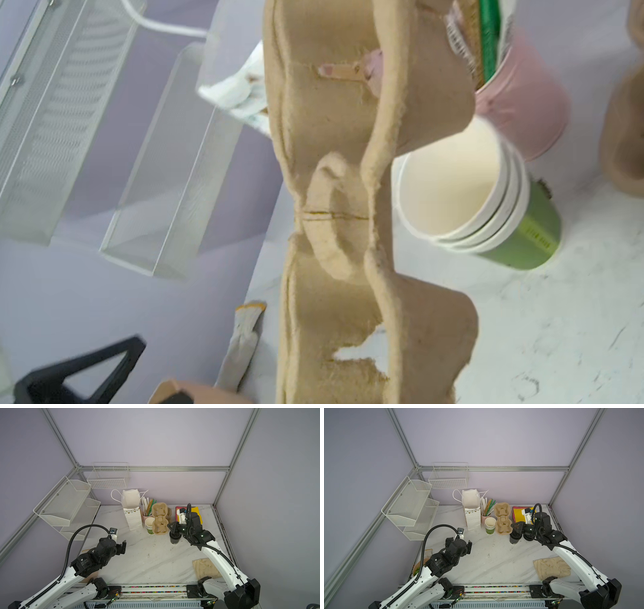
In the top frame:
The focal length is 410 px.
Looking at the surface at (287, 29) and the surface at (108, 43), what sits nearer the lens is the surface at (287, 29).
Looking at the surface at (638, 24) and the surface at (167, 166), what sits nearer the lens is the surface at (638, 24).
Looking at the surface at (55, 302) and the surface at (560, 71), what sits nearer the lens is the surface at (560, 71).
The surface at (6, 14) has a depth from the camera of 63 cm.
